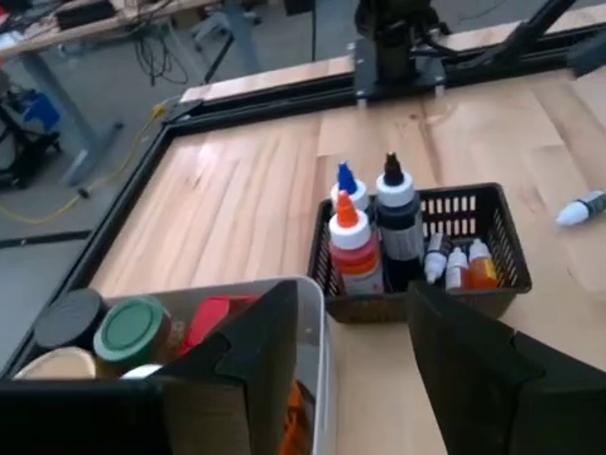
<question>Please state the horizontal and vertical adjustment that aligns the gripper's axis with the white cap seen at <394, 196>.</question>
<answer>Move the gripper 45 millimetres right and 23 millimetres down.</answer>
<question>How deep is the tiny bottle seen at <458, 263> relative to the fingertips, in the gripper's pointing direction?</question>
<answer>209 millimetres or so.</answer>
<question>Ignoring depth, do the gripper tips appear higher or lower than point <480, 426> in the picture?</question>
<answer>In the picture, the gripper tips appear higher than point <480, 426>.</answer>
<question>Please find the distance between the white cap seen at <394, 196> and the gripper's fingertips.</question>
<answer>199 millimetres from the fingertips.</answer>
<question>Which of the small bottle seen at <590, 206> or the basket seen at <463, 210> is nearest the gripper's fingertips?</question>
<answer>It would be the basket.</answer>
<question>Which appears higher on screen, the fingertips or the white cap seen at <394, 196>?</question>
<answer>In the image, the white cap seen at <394, 196> appears higher than the fingertips.</answer>
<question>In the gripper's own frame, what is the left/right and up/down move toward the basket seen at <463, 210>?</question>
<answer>In the gripper's frame, pointing the fingers straight at the basket seen at <463, 210> calls for a shift of 115 millimetres right and 48 millimetres down.</answer>
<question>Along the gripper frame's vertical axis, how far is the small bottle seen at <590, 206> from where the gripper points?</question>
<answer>It's 43 millimetres down in the gripper's frame.</answer>
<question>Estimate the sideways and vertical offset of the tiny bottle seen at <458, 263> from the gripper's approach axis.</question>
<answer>It's 104 millimetres right and 83 millimetres down.</answer>
